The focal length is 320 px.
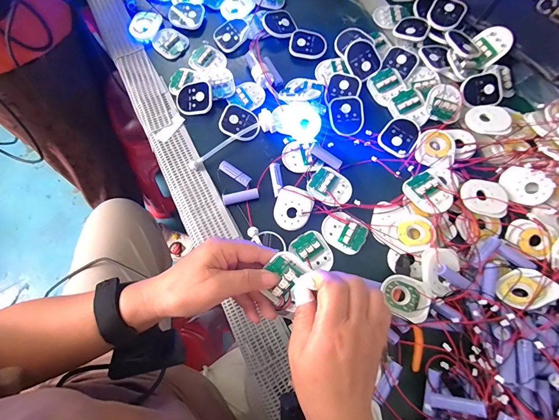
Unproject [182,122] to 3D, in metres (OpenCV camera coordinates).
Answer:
(-0.151, -0.134, 0.473)

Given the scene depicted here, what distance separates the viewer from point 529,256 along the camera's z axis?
43.5 cm

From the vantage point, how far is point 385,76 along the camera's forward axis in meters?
0.50

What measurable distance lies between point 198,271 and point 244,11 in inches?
18.48

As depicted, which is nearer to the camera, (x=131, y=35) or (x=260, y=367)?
(x=260, y=367)

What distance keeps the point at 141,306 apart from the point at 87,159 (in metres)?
0.54

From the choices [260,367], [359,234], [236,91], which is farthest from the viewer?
[236,91]

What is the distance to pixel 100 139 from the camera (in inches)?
26.56

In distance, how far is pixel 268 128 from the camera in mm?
462

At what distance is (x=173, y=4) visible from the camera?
1.741 feet

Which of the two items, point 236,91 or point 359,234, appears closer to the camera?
point 359,234

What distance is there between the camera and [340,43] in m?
0.51

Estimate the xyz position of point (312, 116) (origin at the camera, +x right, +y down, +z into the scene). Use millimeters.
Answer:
(45, -135, 458)

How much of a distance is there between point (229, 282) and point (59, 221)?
118.0cm

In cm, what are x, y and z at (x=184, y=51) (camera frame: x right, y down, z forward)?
(-15.8, -25.9, 50.5)

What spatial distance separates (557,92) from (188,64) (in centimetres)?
57.0

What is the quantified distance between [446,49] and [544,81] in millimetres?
161

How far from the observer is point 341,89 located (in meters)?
0.49

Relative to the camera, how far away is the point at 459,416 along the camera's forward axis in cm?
34.7

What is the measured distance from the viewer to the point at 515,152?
46.4cm

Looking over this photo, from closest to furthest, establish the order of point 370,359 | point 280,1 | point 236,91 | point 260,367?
point 370,359 < point 260,367 < point 236,91 < point 280,1

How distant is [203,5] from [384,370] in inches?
24.11

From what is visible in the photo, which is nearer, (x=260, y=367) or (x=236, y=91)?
(x=260, y=367)
